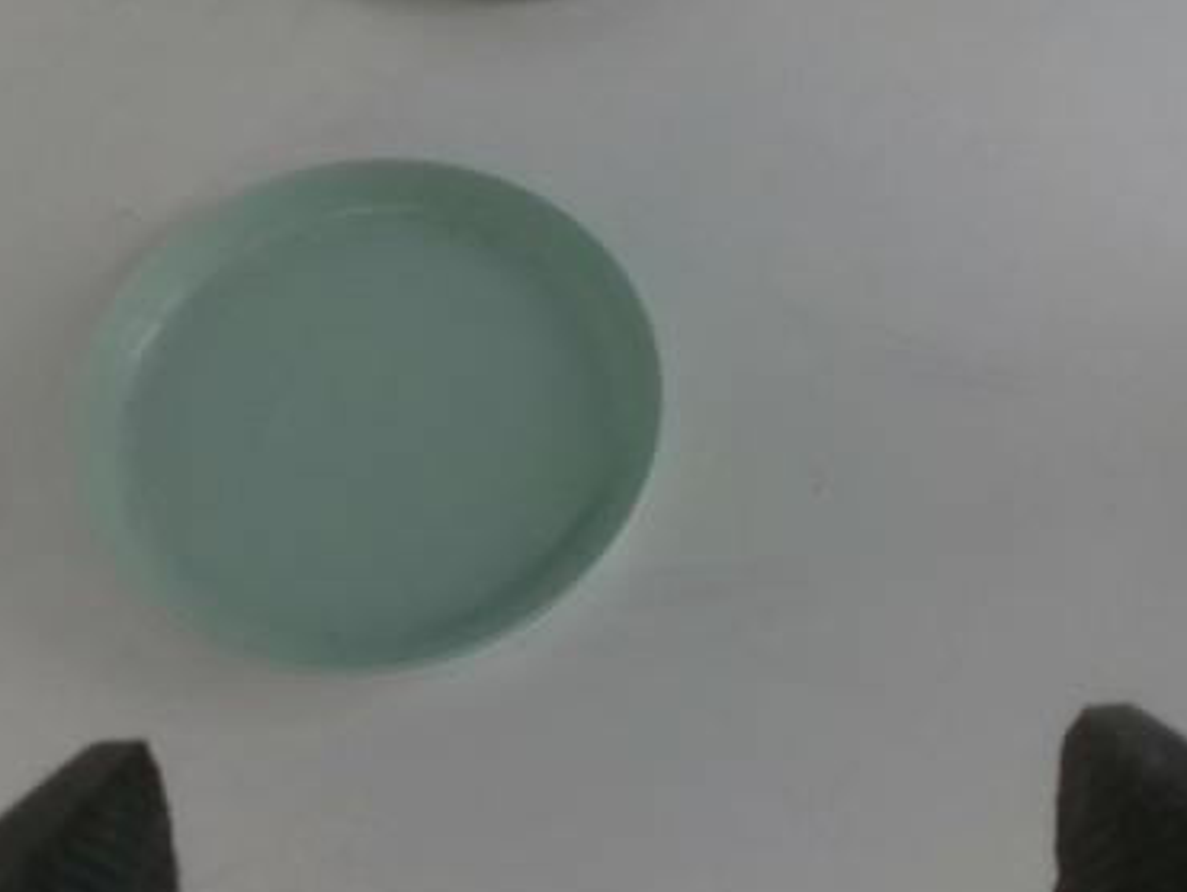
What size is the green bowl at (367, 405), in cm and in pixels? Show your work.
Physical size ≈ 19.3 cm
Edges: (72, 415), (659, 415)
Size in pixels = 659 - 72 = 587 px
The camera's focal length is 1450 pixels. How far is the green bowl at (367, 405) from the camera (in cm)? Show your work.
Depth = focal length × physical size / size in pixels = 1450 × 19.3 / 587 = 47.7 cm
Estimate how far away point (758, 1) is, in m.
0.594
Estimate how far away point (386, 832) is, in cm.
42.0
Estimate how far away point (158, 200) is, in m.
0.544
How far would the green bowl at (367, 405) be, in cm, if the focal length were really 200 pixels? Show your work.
Depth = focal length × physical size / size in pixels = 200 × 19.3 / 587 = 6.6 cm
